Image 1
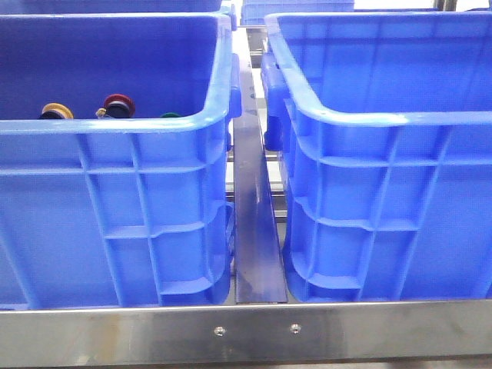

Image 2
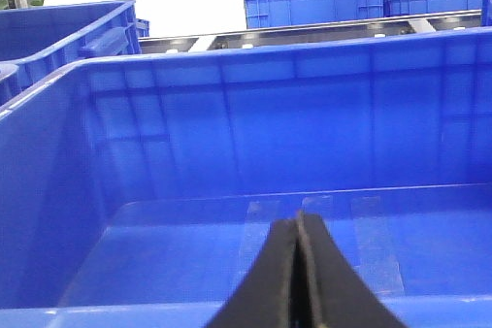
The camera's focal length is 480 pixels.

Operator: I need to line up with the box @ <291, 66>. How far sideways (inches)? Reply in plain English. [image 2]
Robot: About 0.1 inches left.
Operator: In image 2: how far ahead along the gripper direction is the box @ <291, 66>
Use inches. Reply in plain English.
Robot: The box @ <291, 66>: 13.1 inches.
